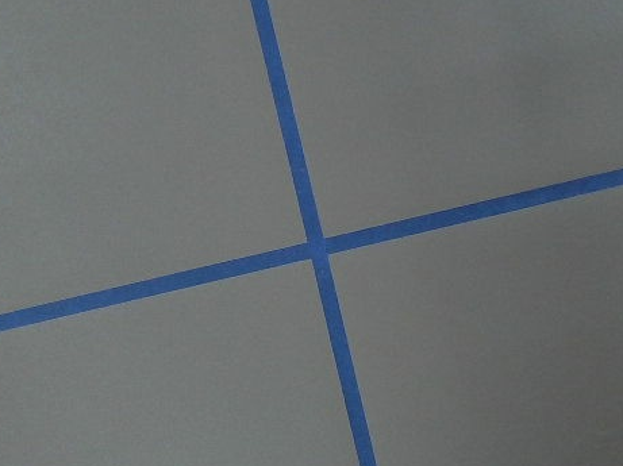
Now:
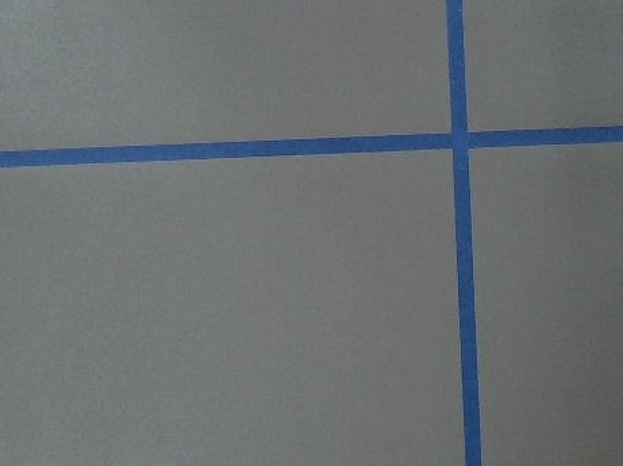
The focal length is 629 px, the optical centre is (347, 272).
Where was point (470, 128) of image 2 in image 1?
[325, 235]
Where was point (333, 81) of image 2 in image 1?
[179, 213]
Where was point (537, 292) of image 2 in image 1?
[424, 385]
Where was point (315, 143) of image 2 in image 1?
[173, 279]
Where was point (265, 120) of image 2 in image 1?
[118, 265]
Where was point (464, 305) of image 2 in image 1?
[354, 413]
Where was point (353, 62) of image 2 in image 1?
[195, 190]
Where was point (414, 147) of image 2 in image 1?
[273, 264]
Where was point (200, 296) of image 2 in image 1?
[89, 453]
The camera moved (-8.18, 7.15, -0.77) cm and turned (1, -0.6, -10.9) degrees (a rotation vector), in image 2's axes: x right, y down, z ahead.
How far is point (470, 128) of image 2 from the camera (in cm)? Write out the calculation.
Match in image 1: (325, 235)
Lens distortion: small
Without the rotation = (325, 235) rotated by (-1, 0.6, 10.9) degrees = (338, 243)
Parallax in x = 338 - 470 = -132 px
Pixels from centre = 338 - 347 = -9 px
Depth = (focal length · move right - pixels from centre · move ahead) / parallax = (629 · (-8.18) - (-9) · (-0.77)) / (-132) = (-5145.22 - 6.93) / (-132) = -5152.15 / (-132) = 39.0 cm
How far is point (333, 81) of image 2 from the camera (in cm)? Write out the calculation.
Match in image 1: (179, 213)
Lens distortion: small
Without the rotation = (179, 213) rotated by (-1, 0.6, 10.9) degrees = (199, 194)
Parallax in x = 199 - 333 = -134 px
Pixels from centre = 199 - 347 = -148 px
Depth = (focal length · move right - pixels from centre · move ahead) / parallax = (629 · (-8.18) - (-148) · (-0.77)) / (-134) = (-5145.22 - 113.96) / (-134) = -5259.18 / (-134) = 39.2 cm
